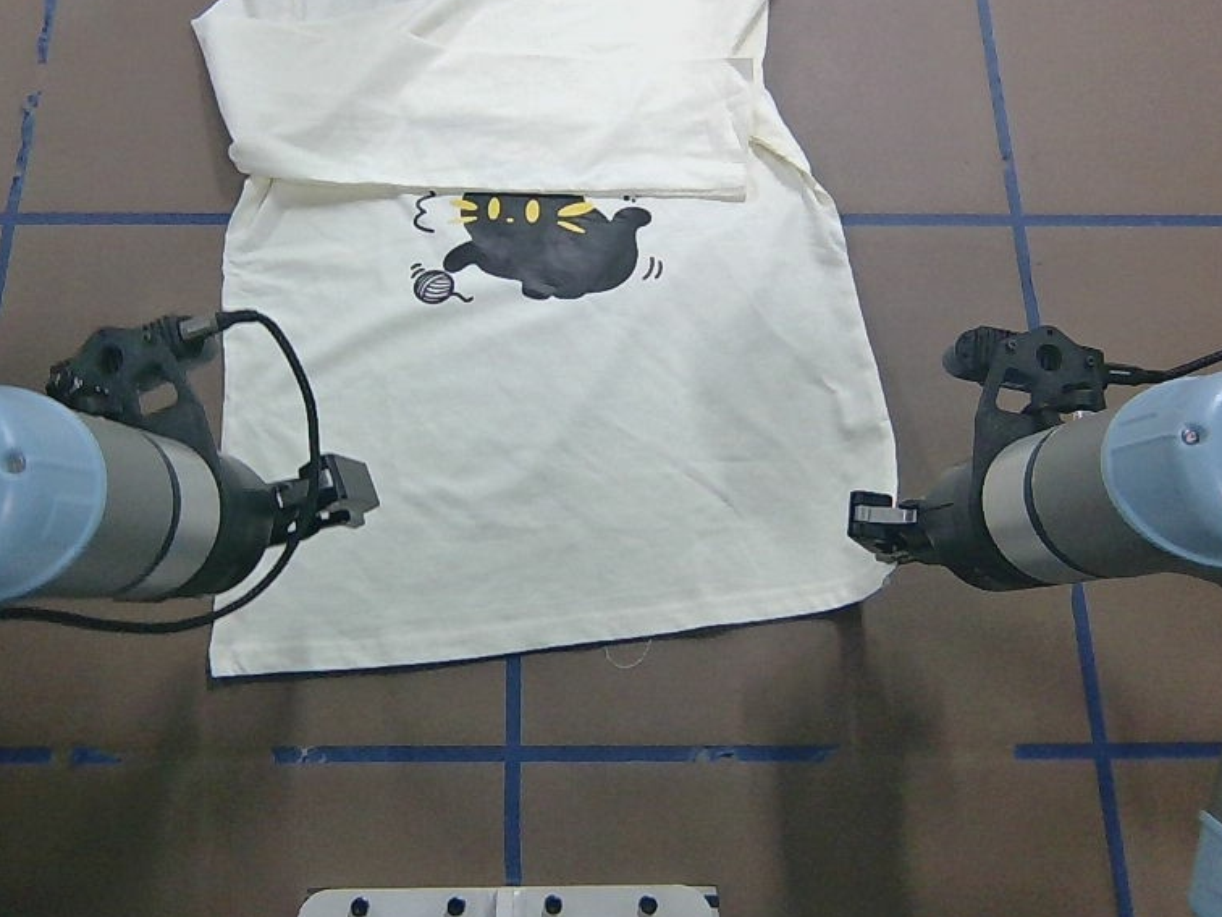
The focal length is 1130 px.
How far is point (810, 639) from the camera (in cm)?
78.8
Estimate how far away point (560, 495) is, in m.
0.82
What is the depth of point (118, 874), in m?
0.73
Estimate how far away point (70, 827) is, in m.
0.74
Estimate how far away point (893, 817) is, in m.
0.75
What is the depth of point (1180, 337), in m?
0.86
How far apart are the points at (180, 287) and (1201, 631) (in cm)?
78.7
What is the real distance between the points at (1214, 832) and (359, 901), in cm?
48.1
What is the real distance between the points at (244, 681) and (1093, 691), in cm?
58.3
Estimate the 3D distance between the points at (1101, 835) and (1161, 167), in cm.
52.3
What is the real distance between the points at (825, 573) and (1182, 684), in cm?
25.6
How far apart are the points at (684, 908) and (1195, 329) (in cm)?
57.3
